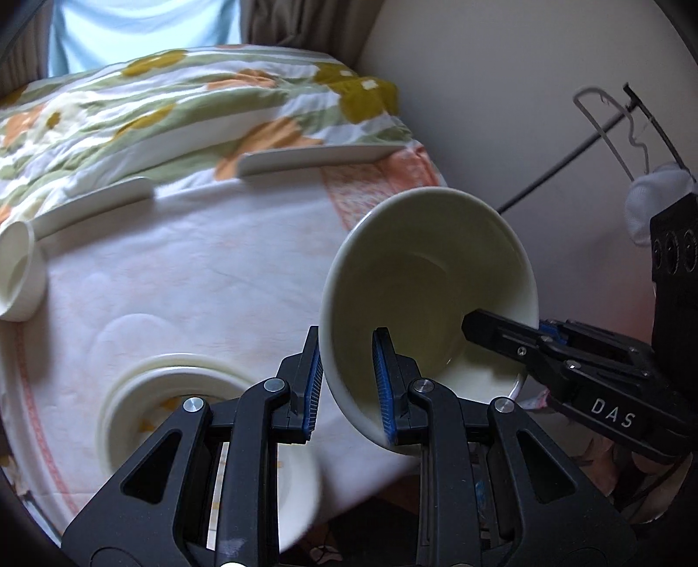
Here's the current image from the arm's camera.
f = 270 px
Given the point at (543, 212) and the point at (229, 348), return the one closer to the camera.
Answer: point at (229, 348)
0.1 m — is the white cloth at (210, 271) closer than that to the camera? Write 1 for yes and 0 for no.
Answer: 0
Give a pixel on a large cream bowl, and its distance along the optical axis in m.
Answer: (430, 279), 0.147 m
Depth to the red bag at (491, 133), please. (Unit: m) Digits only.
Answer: red bag not found
